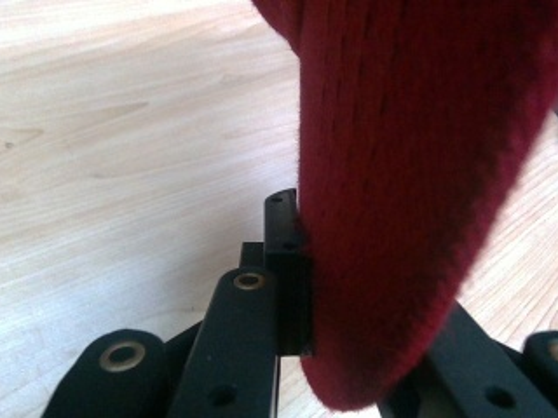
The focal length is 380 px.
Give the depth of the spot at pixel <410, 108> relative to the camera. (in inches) 1.9in
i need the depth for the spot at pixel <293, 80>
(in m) 0.323m
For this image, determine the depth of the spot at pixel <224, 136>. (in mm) 268mm
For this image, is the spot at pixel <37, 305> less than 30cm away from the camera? yep
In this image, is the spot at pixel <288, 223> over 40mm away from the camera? yep
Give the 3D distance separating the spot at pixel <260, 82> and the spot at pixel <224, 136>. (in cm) 7.4cm
